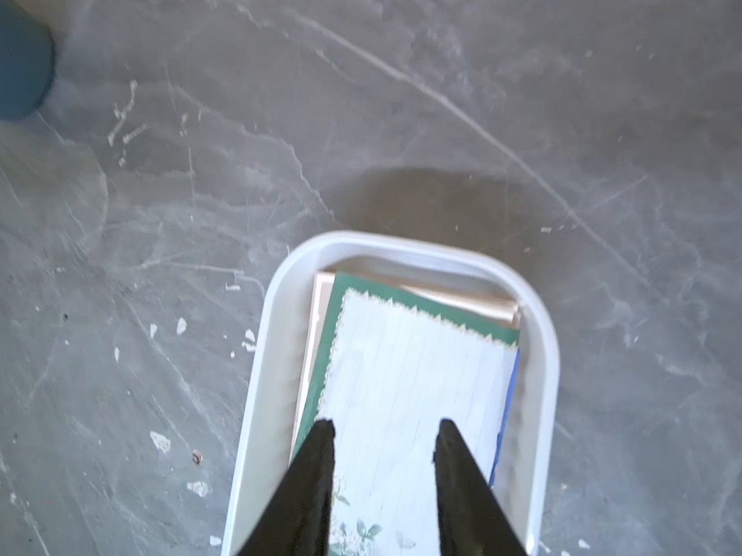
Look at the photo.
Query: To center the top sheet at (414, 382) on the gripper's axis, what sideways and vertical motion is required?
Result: Right: 21 millimetres and down: 79 millimetres.
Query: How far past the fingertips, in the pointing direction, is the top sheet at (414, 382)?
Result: About 90 millimetres.
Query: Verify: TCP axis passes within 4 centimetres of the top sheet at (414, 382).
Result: No.
